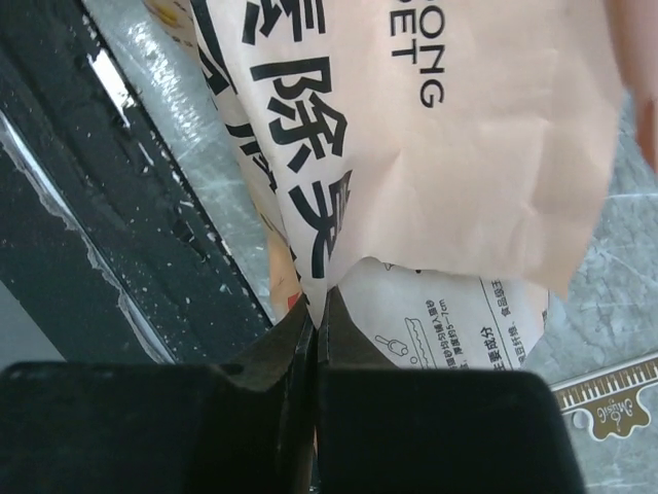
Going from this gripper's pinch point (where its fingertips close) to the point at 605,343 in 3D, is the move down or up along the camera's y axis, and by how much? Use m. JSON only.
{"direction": "down", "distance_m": 0.051}

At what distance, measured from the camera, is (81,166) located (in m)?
0.22

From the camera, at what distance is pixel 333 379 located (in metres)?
0.03

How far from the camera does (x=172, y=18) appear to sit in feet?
0.66

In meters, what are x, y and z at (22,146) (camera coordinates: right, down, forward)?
(-0.164, -0.051, 0.208)

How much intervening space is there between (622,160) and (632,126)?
0.02 m

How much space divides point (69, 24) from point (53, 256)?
122mm

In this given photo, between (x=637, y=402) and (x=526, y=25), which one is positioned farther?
(x=637, y=402)

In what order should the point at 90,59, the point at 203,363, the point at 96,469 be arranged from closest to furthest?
the point at 96,469 → the point at 90,59 → the point at 203,363

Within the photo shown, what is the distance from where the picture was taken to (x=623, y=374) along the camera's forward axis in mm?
283

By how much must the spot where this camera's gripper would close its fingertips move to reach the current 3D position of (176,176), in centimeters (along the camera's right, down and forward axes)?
(-8.4, -5.6, 7.5)

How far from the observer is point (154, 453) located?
0.03m

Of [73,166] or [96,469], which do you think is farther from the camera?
[73,166]

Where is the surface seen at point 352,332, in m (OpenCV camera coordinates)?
(0.004, 0.022, 0.099)

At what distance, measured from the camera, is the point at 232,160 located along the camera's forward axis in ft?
0.74

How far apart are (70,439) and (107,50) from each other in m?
0.23

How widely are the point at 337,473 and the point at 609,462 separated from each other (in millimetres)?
386

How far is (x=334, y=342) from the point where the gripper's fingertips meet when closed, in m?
0.06

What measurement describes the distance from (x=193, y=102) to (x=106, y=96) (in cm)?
4.5

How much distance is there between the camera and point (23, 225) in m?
0.22

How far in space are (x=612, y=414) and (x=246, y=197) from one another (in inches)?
11.35

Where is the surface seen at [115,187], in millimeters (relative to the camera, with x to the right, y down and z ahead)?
(-122, -31, 221)

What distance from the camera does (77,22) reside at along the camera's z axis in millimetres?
201

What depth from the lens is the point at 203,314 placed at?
0.24 metres

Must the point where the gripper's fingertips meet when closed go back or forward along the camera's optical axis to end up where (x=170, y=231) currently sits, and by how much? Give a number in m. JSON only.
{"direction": "forward", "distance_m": 0.082}

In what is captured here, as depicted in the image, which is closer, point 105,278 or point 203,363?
point 105,278

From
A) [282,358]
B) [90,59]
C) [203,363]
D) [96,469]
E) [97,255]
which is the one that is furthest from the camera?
[203,363]
